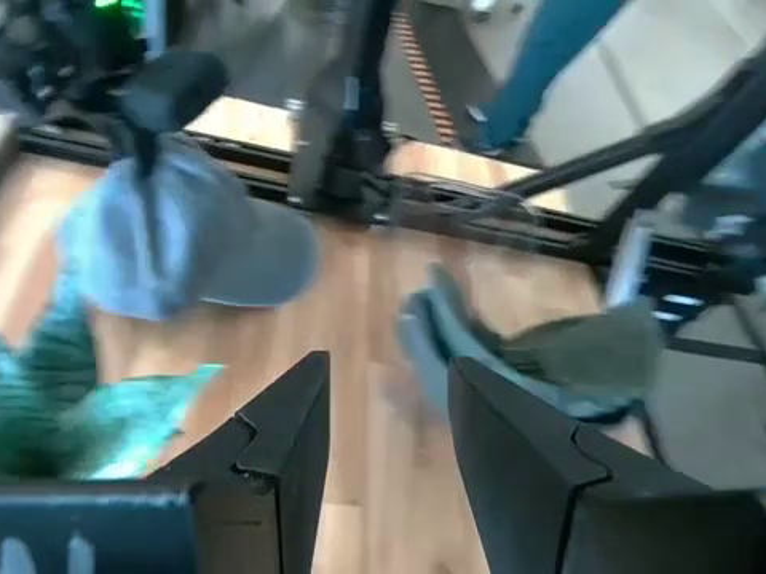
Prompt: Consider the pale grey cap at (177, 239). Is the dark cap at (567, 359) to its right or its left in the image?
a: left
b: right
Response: b

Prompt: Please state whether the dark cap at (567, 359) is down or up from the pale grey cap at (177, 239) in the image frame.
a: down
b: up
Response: a

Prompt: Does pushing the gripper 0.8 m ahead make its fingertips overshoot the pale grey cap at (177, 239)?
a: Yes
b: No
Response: a

